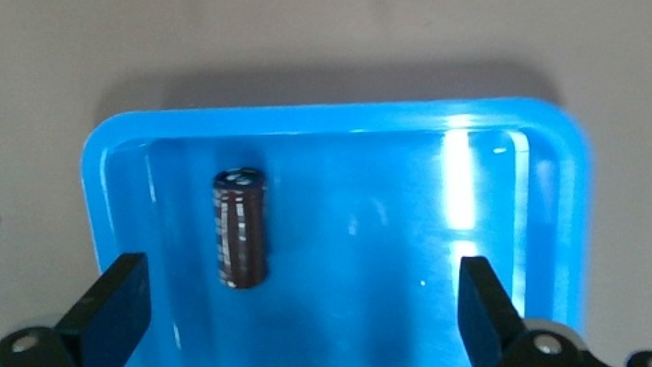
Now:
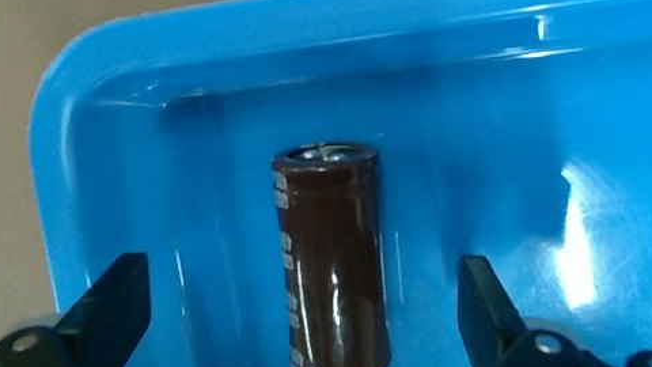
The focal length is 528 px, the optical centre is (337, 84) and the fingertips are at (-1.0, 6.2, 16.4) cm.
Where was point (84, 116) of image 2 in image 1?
[113, 158]
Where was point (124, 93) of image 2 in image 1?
[133, 144]
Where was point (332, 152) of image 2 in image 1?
[242, 179]
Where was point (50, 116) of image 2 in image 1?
[94, 156]
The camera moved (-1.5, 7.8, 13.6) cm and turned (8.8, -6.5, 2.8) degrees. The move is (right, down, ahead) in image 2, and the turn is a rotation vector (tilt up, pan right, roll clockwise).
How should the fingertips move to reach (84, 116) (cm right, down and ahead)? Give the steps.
Same point in image 1: (113, 158)
Lens distortion: small
With the camera's turn undone = (113, 158) rotated by (-8.8, 6.5, -2.8) degrees = (180, 248)
Disparity in y = 248 - 116 = 132 px
Pixels from centre = 248 - 84 = 164 px
Depth = (focal length · move down - pixels from centre · move ahead) / disparity = (528 · 7.8 - 164 · 13.6) / 132 = (4118.4 - 2230.4) / 132 = 1888 / 132 = 14.3 cm
Right of the camera = (x - centre x) · depth / focal length = (84 - 337) · 14.3 / 528 = -6.9 cm
Down from the camera = (y - centre y) · depth / focal length = (116 - 84) · 14.3 / 528 = 0.9 cm
From the fingertips = (right, down, depth) - fingertips = (-6.9, 0.9, 14.3) - (-1.0, 6.2, 16.4) = (-5.9, -5.3, -2.1) cm
Between the fingers? no
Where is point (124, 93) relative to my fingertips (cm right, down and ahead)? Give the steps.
Same point in image 1: (133, 144)
Lens distortion: small
With the camera's turn undone = (133, 144) rotated by (-8.8, 6.5, -2.8) degrees = (199, 233)
Disparity in y = 233 - 93 = 140 px
Pixels from centre = 233 - 84 = 149 px
Depth = (focal length · move down - pixels from centre · move ahead) / disparity = (528 · 7.8 - 149 · 13.6) / 140 = (4118.4 - 2026.4) / 140 = 2092 / 140 = 14.9 cm
Right of the camera = (x - centre x) · depth / focal length = (124 - 337) · 14.9 / 528 = -6.0 cm
Down from the camera = (y - centre y) · depth / focal length = (93 - 84) · 14.9 / 528 = 0.3 cm
From the fingertips = (right, down, depth) - fingertips = (-6.0, 0.3, 14.9) - (-1.0, 6.2, 16.4) = (-5.0, -5.9, -1.5) cm
Between the fingers? no
